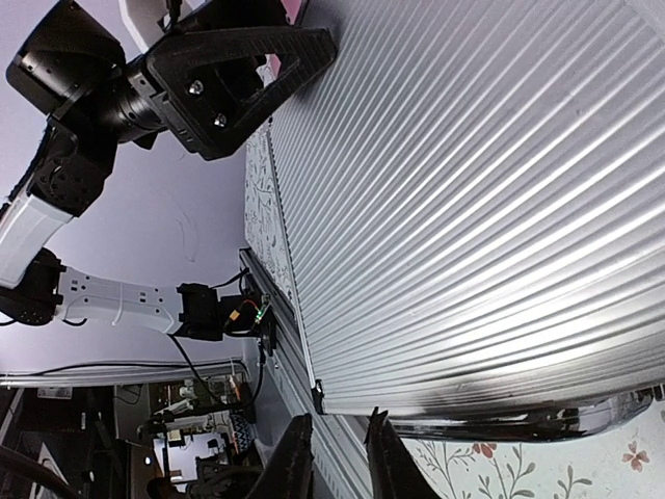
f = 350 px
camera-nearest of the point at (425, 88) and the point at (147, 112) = The point at (425, 88)
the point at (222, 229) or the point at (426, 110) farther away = The point at (222, 229)
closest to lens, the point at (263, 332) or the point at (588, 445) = The point at (588, 445)
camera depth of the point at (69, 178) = 21.7 cm
